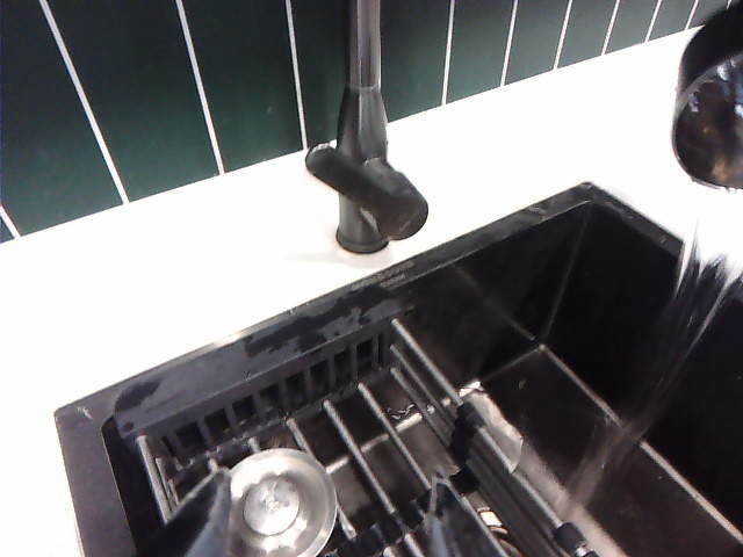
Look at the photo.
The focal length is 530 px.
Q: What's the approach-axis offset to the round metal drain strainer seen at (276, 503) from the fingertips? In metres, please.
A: 0.170 metres
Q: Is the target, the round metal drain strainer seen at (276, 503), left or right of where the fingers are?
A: Left
